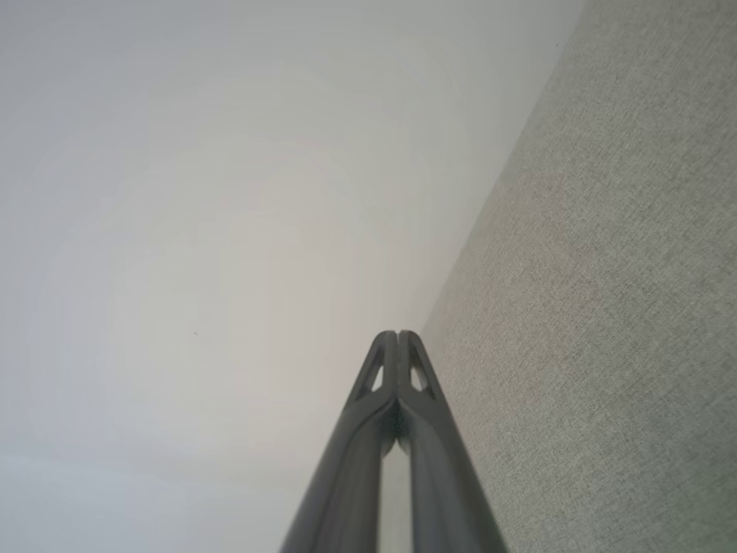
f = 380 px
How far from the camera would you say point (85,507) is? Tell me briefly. Its depth is about 78.7 centimetres.
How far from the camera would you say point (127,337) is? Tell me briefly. Its depth is about 62.7 centimetres.
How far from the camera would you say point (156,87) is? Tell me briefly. Its depth is about 45.2 centimetres.
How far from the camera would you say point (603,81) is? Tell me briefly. Its depth is about 21.3 centimetres.
